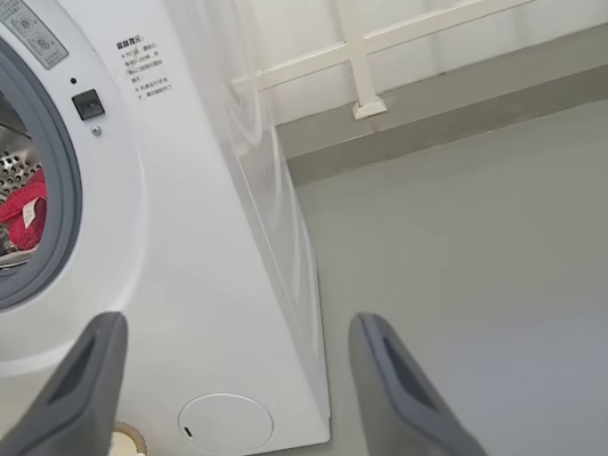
distance from camera to the point at x=372, y=78 (centimetres): 125.2
measured depth of the point at x=103, y=96 (centimetres): 41.8
measured distance the point at x=372, y=78 to the point at x=282, y=66 (centimetres): 22.3
